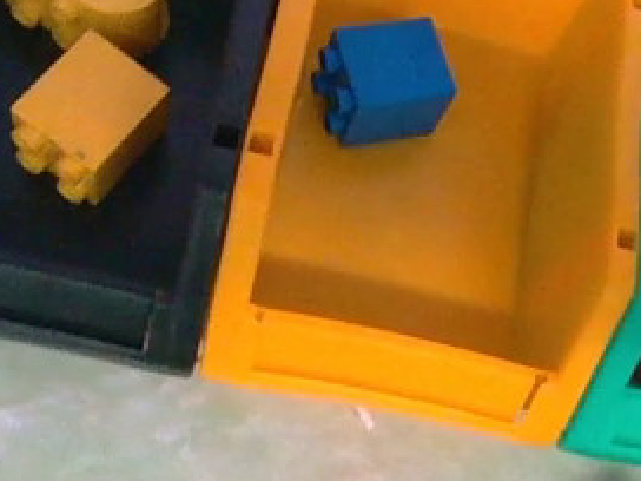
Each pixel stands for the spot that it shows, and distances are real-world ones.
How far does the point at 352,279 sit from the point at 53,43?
135 millimetres

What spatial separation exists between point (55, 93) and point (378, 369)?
0.13 m

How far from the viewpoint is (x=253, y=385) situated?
291 mm

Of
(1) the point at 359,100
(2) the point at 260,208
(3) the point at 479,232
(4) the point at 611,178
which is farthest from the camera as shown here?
(3) the point at 479,232

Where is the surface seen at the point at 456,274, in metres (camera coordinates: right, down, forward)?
(0.051, 0.013, 0.346)

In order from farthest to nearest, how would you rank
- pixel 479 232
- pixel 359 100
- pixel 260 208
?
1. pixel 479 232
2. pixel 359 100
3. pixel 260 208

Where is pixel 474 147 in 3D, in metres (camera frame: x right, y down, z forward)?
(0.062, -0.037, 0.368)

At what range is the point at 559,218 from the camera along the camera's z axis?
323 mm

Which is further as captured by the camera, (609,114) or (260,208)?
(609,114)

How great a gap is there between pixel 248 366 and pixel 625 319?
0.383 ft

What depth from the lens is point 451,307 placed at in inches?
13.42

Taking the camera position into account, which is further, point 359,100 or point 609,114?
point 359,100

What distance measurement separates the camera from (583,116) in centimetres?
32.4

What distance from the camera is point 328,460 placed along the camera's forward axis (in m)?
0.32

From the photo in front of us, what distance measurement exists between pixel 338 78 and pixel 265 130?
0.08 metres

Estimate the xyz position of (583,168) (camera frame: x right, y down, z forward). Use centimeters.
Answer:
(9.0, -2.5, 31.2)

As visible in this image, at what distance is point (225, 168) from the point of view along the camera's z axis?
10.33 inches

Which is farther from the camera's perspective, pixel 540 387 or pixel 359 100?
pixel 359 100

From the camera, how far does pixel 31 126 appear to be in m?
0.30

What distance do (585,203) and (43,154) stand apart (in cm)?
17.8

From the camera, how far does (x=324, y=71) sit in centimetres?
35.0

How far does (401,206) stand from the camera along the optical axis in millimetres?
353

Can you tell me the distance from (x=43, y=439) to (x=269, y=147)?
12.2 centimetres
